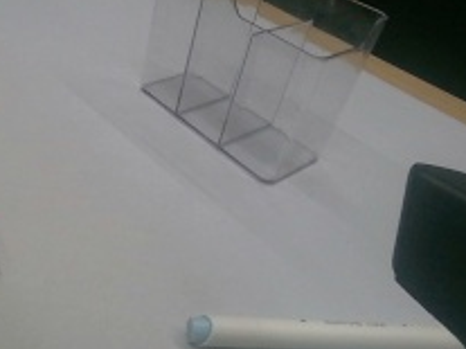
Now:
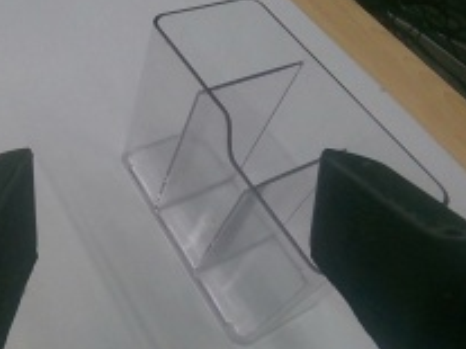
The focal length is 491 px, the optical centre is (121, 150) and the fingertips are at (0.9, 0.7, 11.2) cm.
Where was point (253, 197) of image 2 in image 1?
[264, 34]
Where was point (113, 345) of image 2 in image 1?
[169, 189]
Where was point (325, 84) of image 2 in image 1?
out of view
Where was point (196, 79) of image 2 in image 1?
out of view
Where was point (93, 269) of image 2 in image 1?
[139, 148]
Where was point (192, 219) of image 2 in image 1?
[207, 118]
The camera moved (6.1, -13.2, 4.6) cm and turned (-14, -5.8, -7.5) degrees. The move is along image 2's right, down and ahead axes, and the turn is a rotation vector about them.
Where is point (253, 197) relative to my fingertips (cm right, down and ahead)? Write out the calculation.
Match in image 1: (264, 34)
Lens distortion: small
With the camera's turn undone = (264, 34) rotated by (14, 5.8, 7.5) degrees = (361, -84)
Parallax in y = -84 − 197 = -281 px
Pixels from centre = -84 − 150 = -234 px
Depth = (focal length × move down − pixels from centre × move ahead) ÷ parallax = (491 × (-13.2) − (-234) × 4.6) ÷ (-281) = (-6481.2 − (-1076.4)) ÷ (-281) = -5404.8 ÷ (-281) = 19.2 cm
Right of the camera = (x − centre x) × depth ÷ focal length = (253 − 121) × 19.2 ÷ 491 = 5.2 cm
Down from the camera = (y − centre y) × depth ÷ focal length = (197 − 150) × 19.2 ÷ 491 = 1.8 cm
From the fingertips = (right, down, depth) − fingertips = (5.2, 1.8, 19.2) − (0.9, 0.7, 11.2) = (4.3, 1.1, 8.0) cm
Between the fingers? no
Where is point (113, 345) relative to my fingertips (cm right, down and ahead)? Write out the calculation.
Match in image 1: (169, 189)
Lens distortion: small
With the camera's turn undone = (169, 189) rotated by (14, 5.8, 7.5) degrees = (223, 78)
Parallax in y = 78 − 345 = -267 px
Pixels from centre = 78 − 150 = -72 px
Depth = (focal length × move down − pixels from centre × move ahead) ÷ parallax = (491 × (-13.2) − (-72) × 4.6) ÷ (-267) = (-6481.2 − (-331.2)) ÷ (-267) = -6150 ÷ (-267) = 23.0 cm
Right of the camera = (x − centre x) × depth ÷ focal length = (113 − 121) × 23.0 ÷ 491 = -0.4 cm
Down from the camera = (y − centre y) × depth ÷ focal length = (345 − 150) × 23.0 ÷ 491 = 9.1 cm
From the fingertips = (right, down, depth) − fingertips = (-0.4, 9.1, 23.0) − (0.9, 0.7, 11.2) = (-1.3, 8.4, 11.8) cm
Between the fingers? no
